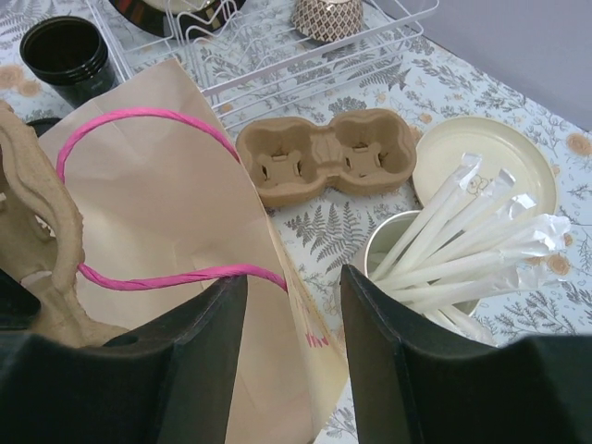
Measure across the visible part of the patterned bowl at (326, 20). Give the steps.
Actual size ≈ 10.7 cm
Opposite edges: (291, 21), (362, 21)
Size in the image = 362 − 291 = 71 px
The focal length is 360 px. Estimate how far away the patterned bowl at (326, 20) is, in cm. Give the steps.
Distance = focal length × actual size / size in the image = 360 × 10.7 / 71 = 54.3 cm
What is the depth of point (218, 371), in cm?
9.6
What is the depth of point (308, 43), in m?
0.575
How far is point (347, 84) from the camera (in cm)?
55.3
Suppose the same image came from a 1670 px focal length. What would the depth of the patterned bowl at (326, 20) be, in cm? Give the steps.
Distance = focal length × actual size / size in the image = 1670 × 10.7 / 71 = 251.7 cm
